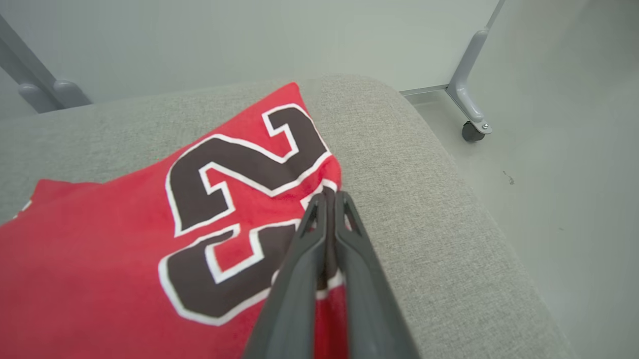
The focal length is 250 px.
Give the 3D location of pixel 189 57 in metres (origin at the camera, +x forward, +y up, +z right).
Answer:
(0.490, 0.242, -0.257)

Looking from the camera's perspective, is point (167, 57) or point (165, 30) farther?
point (167, 57)

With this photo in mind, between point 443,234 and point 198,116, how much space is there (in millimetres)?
222

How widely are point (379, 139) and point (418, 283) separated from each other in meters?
0.129

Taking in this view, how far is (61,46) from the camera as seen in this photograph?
0.411 metres

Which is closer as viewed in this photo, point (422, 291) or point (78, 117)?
point (422, 291)

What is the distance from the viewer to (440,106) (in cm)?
77.0

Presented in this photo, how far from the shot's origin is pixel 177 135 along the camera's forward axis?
0.685 ft

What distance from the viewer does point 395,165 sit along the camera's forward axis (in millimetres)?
211

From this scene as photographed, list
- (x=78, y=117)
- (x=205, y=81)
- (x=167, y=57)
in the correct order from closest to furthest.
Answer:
(x=78, y=117) < (x=167, y=57) < (x=205, y=81)

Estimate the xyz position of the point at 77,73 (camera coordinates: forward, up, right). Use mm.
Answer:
(453, 200, -456)

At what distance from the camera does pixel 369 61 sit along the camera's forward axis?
2.033 ft

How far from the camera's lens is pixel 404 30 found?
57.5 centimetres

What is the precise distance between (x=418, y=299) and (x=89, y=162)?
0.250 metres

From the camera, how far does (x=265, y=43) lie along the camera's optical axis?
51.3 cm

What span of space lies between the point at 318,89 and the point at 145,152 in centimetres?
17.8

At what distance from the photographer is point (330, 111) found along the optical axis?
0.253 metres

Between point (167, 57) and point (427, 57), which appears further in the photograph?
point (427, 57)

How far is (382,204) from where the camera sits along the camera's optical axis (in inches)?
7.30

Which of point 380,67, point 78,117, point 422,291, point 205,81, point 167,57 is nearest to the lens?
point 422,291

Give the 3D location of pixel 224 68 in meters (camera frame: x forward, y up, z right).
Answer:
(0.530, 0.236, -0.202)

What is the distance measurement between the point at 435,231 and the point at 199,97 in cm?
24.2

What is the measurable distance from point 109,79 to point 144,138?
0.419m
